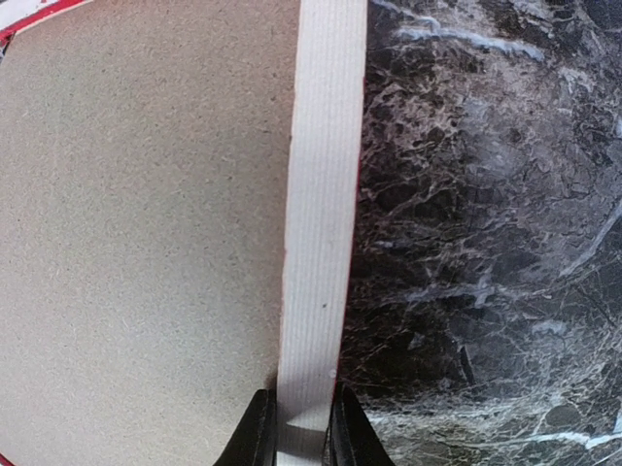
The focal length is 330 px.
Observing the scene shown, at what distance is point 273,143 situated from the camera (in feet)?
0.303

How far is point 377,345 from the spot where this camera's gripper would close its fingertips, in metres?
0.029

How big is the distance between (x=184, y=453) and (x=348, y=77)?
0.510ft

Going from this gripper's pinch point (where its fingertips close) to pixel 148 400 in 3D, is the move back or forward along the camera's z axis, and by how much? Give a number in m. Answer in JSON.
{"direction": "forward", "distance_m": 0.021}

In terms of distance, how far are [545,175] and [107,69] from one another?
14.9 centimetres

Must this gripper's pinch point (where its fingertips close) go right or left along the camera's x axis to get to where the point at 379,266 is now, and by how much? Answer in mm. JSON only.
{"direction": "right", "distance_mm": 22}

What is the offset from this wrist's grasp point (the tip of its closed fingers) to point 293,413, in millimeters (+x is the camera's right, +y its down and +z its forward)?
(-3, 0, -6)

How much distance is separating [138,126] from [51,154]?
0.045 metres

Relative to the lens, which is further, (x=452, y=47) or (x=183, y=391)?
(x=183, y=391)

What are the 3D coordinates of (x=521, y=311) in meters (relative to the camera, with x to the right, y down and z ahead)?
(0.070, 0.025, 0.088)

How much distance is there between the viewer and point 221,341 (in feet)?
0.342

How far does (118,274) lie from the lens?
4.20 inches

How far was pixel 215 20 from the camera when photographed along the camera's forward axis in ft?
0.288

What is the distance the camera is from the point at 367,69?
85 millimetres

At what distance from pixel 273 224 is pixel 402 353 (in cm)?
5.7

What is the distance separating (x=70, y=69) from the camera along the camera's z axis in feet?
0.318

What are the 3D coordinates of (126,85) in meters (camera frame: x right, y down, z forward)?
(-0.060, -0.051, 0.095)

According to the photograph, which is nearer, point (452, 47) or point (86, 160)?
point (452, 47)

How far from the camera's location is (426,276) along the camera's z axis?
92mm

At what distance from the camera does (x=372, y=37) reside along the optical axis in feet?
0.272

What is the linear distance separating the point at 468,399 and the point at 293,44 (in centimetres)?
12.8

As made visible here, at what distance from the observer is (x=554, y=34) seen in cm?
7.1

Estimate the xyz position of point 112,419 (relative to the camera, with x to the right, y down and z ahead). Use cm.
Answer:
(-8.9, 8.7, 12.2)

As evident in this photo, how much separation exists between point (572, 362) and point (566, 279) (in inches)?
1.38
